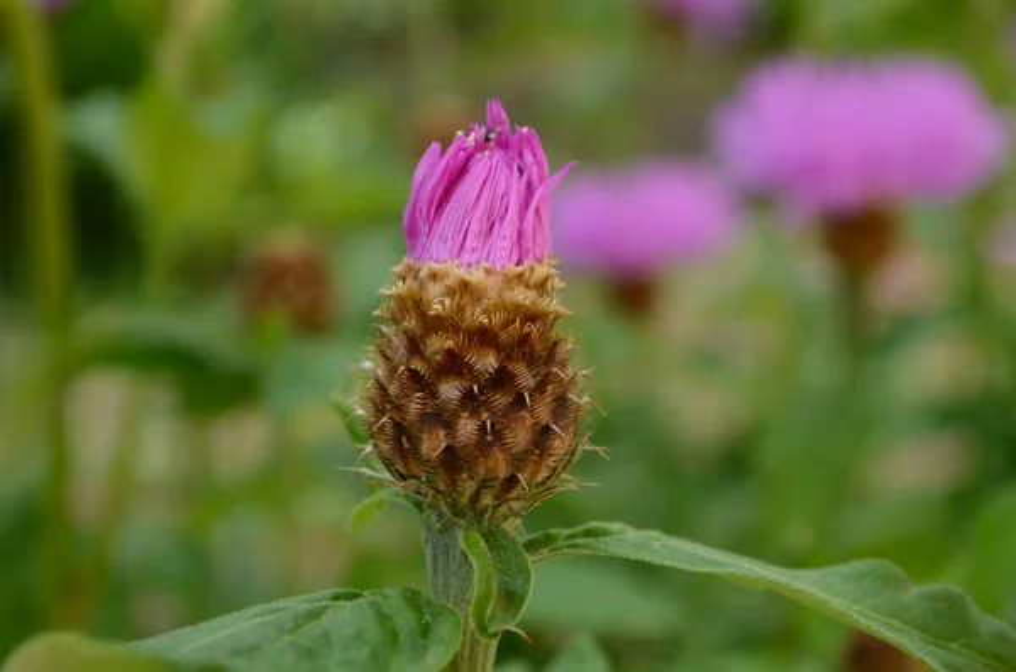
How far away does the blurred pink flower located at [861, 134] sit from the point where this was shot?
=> 12.8 in
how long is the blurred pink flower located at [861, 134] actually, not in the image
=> 1.9 in
